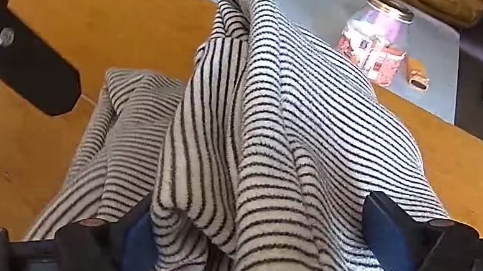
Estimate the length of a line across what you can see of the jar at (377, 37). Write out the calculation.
Actual size ≈ 11.3 cm
Edge pixels: (347, 22), (405, 51)
Apparent size = √((405 - 347)² + (51 - 22)²) = 65 px
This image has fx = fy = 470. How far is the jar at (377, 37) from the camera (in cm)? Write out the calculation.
Distance = focal length × actual size / apparent size = 470 × 11.3 / 65 = 81.7 cm
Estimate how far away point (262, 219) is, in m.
0.106
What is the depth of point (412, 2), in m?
2.241
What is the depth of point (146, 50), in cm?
36.5
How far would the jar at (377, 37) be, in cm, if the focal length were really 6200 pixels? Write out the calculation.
Distance = focal length × actual size / apparent size = 6200 × 11.3 / 65 = 1077.8 cm
